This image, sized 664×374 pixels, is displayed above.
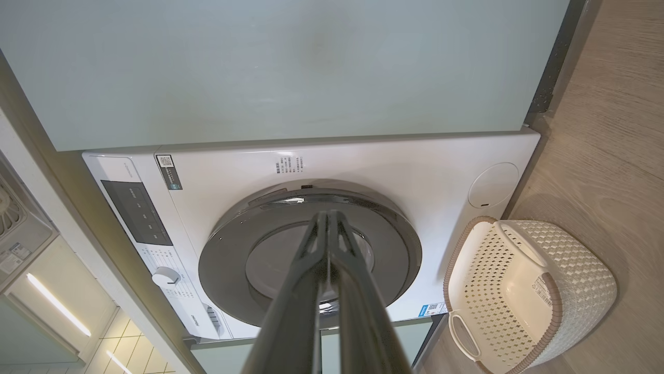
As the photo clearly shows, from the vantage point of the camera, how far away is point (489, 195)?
0.527m

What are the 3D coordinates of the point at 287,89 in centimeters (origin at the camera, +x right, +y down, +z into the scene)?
(-6.1, -14.0, 36.5)

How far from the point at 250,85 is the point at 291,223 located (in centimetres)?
24.4

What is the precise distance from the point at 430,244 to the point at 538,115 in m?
0.336

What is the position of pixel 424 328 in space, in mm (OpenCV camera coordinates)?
(303, 455, 812)

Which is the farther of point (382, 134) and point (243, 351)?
point (243, 351)

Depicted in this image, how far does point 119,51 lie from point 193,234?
0.315 m

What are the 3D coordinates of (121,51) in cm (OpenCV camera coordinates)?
(-26.7, -17.3, 31.6)

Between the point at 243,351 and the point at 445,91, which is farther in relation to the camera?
the point at 243,351

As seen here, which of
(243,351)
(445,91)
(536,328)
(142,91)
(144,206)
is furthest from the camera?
(243,351)

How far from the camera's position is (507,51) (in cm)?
37.2

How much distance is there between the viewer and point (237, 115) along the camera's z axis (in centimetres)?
37.6

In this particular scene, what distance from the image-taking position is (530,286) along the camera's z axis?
52.2 cm

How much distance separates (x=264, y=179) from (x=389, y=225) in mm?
244

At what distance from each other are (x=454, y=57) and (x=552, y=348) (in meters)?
0.467

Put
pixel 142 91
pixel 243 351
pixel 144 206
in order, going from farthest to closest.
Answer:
pixel 243 351 > pixel 144 206 > pixel 142 91

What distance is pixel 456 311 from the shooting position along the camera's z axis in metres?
0.583

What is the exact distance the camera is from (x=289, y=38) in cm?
33.2

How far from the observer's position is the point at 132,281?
539 mm

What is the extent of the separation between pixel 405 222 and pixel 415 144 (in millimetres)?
144

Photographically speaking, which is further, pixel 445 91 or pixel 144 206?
pixel 144 206

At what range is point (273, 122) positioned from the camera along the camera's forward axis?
1.270 ft

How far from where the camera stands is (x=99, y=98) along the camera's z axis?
34.0cm
